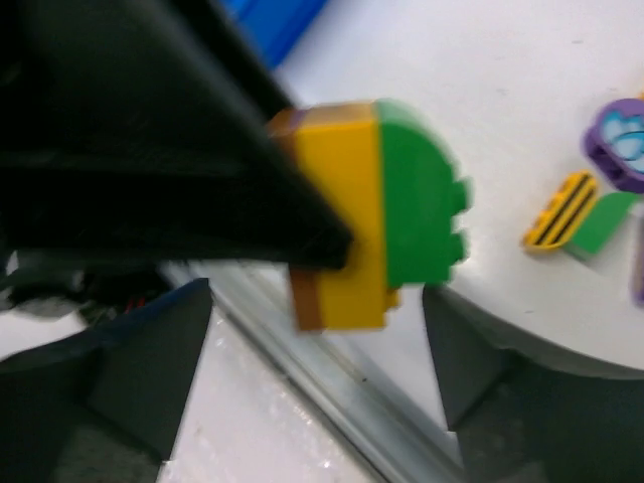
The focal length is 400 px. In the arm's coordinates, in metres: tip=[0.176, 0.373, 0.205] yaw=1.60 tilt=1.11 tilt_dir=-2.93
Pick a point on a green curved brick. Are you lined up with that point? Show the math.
Green curved brick: pixel (424, 195)
Spot straight below the gripper: (315, 289)
Offset right in the picture ≈ 0.047 m
Offset up in the picture ≈ 0.020 m
Picture right, in the arm's axes = (cos(yaw), sin(yaw)) = (cos(1.60), sin(1.60)) = (-0.029, 1.000)
Picture up, in the arm's axes = (-sin(yaw), cos(yaw)) = (-1.000, -0.029)
Move = offset right × picture right + offset up × picture up = 0.047 × (-0.029, 1.000) + 0.020 × (-1.000, -0.029) = (-0.021, 0.046) m
New position = tip + move = (0.176, 0.373) + (-0.021, 0.046) = (0.155, 0.419) m
Length of the move = √((-0.021)² + 0.046²) = 0.051 m
Lined up (within 0.02 m)? 0.051 ≥ 0.02, so no
